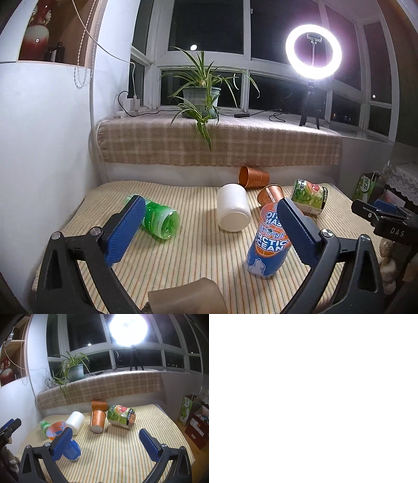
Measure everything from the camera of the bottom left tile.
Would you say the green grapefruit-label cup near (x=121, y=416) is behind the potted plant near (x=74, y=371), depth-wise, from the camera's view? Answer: No.
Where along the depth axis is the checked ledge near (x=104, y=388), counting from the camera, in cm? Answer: That's 47.7 cm.
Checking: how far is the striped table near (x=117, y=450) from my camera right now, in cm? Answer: Depth: 23.9 cm.
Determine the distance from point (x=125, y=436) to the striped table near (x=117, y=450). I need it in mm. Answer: Approximately 71 mm.
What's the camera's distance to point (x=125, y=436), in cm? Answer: About 29.1 cm from the camera.
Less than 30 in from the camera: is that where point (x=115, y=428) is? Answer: Yes.
